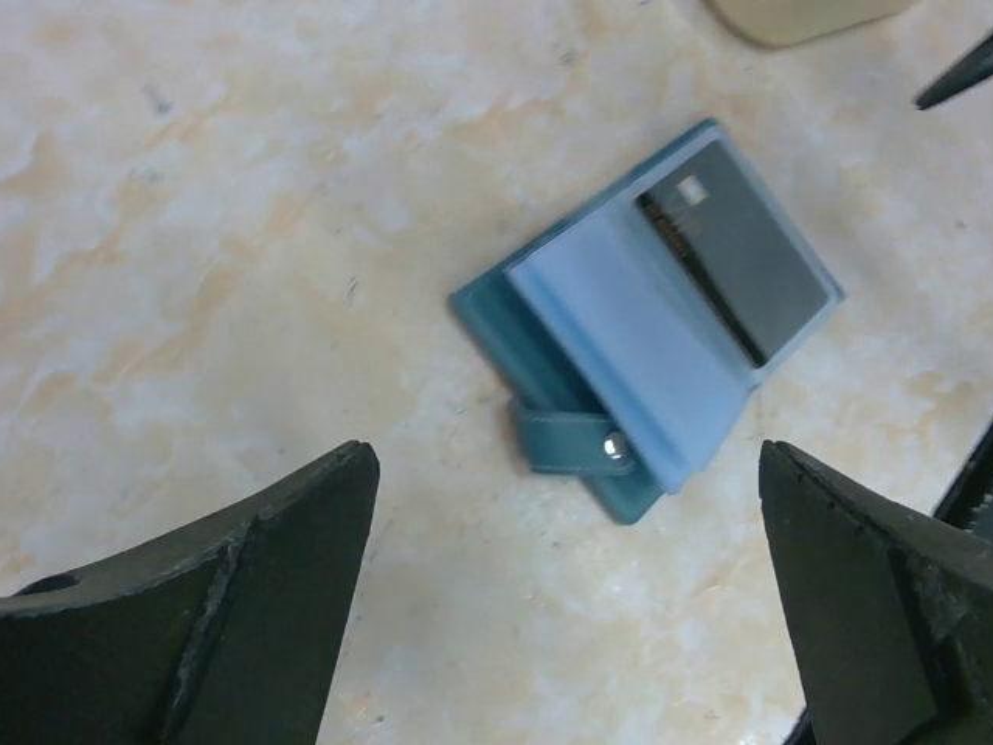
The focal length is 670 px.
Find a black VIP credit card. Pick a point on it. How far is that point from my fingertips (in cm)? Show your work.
Where the fingertips would meet: pixel (564, 460), depth: about 14.9 cm
Black VIP credit card: pixel (711, 218), depth: about 27.6 cm
Forward = object depth - fingertip depth = 27.6 - 14.9 = 12.7 cm
Right of the fingertips: about 6.0 cm
Down from the fingertips: about -8.3 cm
Straight-line distance = sqrt(forward^2 + right^2 + down^2) = sqrt(12.7^2 + 6.0^2 + (-8.3)^2) = 16.3 cm
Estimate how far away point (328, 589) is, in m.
0.120
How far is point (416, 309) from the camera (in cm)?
22.9
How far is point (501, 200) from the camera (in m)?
0.252
